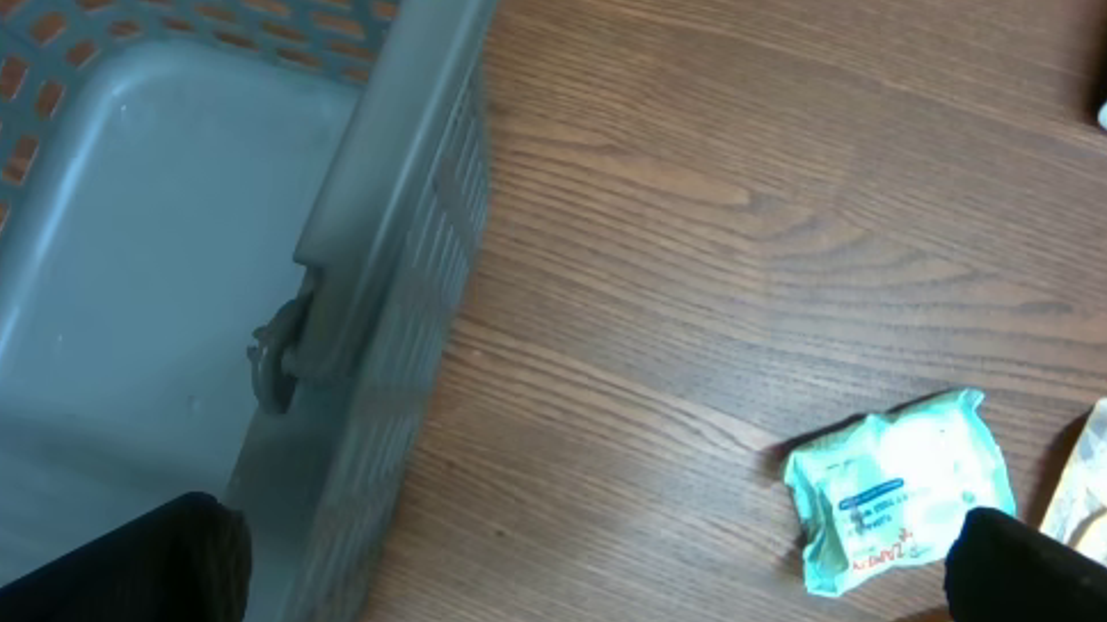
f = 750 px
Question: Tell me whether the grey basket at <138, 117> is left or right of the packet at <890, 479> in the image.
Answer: Left.

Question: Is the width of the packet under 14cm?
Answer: Yes.

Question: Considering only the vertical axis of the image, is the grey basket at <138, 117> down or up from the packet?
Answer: Up.

